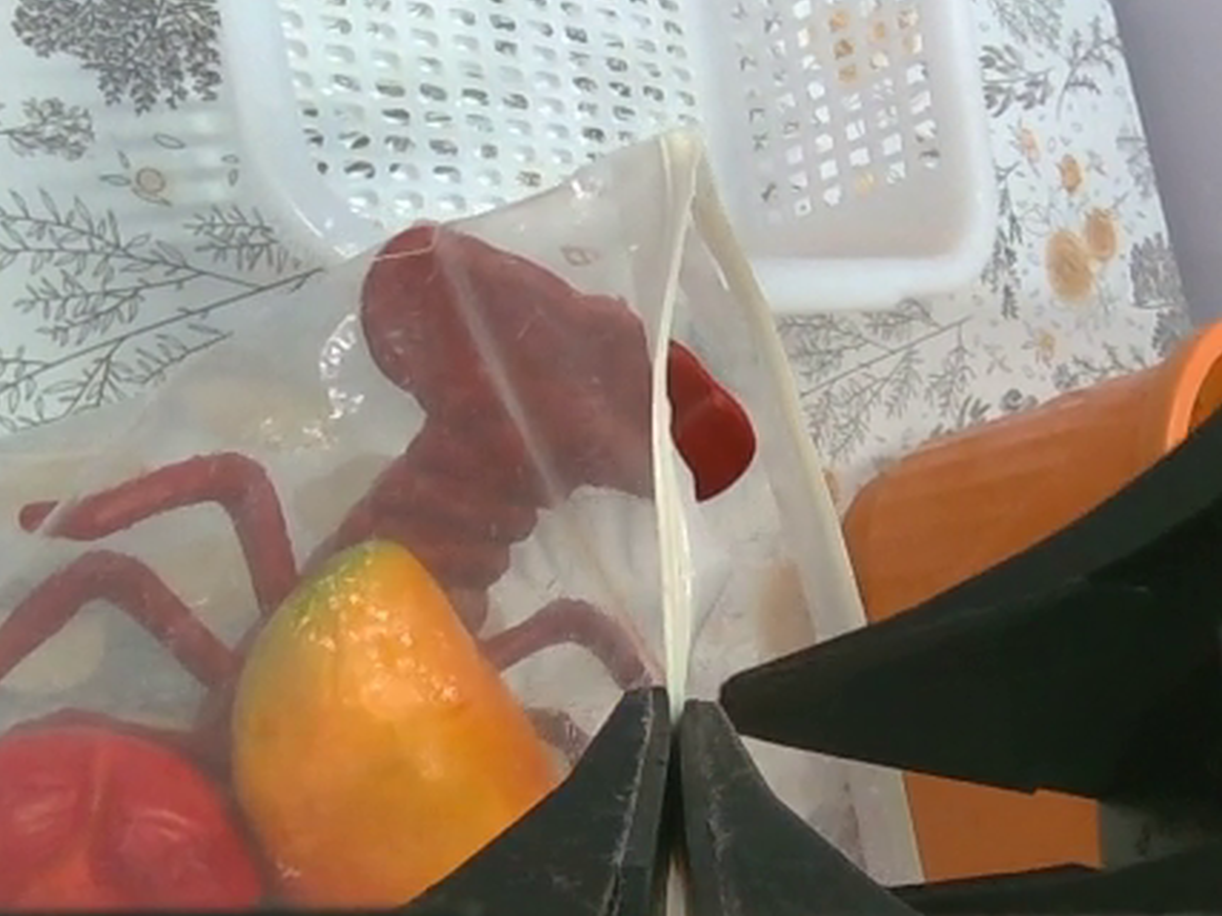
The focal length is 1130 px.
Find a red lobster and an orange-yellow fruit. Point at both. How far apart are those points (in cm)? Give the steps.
Red lobster: at (473, 330), depth ≈ 19.8 cm
Orange-yellow fruit: at (384, 748), depth ≈ 19.1 cm
Gap across the image ≈ 7.4 cm
Depth gap = 19.8 - 19.1 = 0.7 cm
Distance = sqrt(gap across the image^2 + depth gap^2) = sqrt(7.4^2 + 0.7^2) = 7.4 cm
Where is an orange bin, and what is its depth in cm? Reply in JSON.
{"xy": [997, 488], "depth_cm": 40.4}
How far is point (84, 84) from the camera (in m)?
0.322
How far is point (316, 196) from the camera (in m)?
0.356
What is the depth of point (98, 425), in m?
0.314
